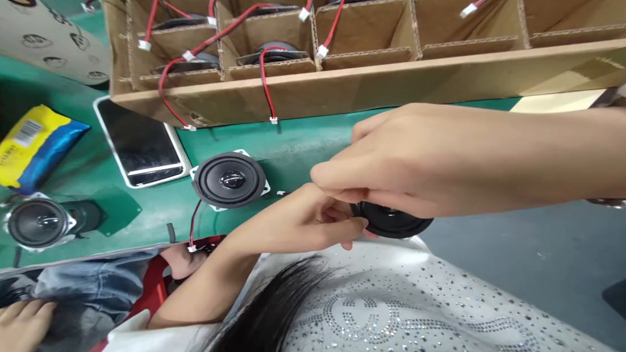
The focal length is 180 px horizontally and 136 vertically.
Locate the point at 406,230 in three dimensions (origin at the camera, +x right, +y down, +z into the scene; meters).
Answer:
(0.083, 0.064, 0.156)

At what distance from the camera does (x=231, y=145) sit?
0.207 metres

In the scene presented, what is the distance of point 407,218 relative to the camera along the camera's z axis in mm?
156

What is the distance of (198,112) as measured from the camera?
170mm

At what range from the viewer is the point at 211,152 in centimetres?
20.7

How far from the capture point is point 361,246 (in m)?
0.232

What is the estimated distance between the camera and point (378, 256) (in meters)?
0.228

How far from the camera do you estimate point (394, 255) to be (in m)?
0.225

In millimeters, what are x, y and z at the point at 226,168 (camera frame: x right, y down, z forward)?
(-85, -10, 176)

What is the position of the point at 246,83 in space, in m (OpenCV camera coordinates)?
(-0.049, -0.089, 0.129)

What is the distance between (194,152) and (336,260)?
9.77 inches

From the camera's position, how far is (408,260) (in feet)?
0.710

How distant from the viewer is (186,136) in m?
0.210

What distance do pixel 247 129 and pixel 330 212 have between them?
6.07 inches
